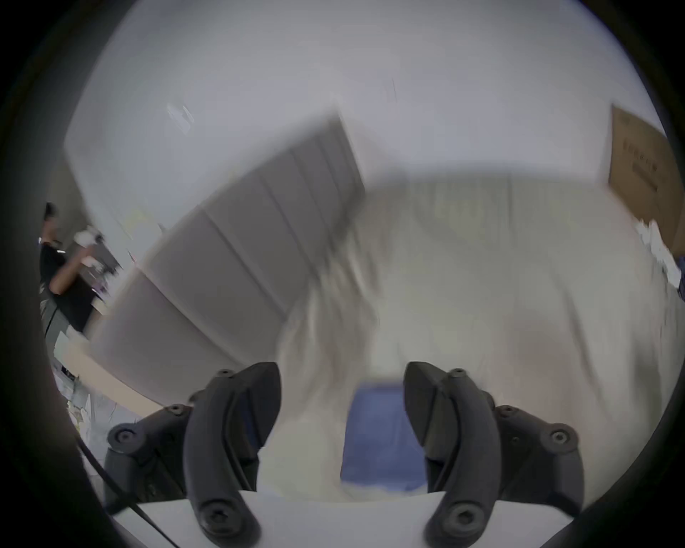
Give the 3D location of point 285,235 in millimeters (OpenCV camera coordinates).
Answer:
(-154, -106, 523)

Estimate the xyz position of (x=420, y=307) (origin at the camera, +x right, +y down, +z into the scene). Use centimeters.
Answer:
(17.4, 7.3, 43.2)

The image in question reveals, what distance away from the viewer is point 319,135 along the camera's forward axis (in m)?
0.62

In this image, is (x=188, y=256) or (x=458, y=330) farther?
(x=458, y=330)

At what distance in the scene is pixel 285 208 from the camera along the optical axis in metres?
0.51

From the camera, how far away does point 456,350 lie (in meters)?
0.33

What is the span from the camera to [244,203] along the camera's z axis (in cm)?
40.8

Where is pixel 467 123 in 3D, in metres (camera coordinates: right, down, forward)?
(0.550, -0.670, 0.618)

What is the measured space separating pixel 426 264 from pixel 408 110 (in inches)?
28.86

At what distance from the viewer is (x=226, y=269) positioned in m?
0.38

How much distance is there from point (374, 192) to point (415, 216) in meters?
0.33

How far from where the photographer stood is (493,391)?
0.25m

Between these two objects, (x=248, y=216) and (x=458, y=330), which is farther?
(x=248, y=216)

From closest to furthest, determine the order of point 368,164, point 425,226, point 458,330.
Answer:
point 458,330 < point 425,226 < point 368,164

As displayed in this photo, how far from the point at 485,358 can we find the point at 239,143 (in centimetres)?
159.6

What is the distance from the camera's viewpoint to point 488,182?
2.155ft

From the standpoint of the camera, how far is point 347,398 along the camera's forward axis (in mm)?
346

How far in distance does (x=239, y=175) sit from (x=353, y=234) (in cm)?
43.8

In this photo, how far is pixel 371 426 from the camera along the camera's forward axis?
271 mm

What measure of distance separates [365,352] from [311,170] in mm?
559

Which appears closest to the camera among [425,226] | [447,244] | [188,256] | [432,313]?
[188,256]

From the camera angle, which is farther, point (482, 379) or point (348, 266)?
point (348, 266)

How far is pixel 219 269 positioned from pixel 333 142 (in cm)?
66.0
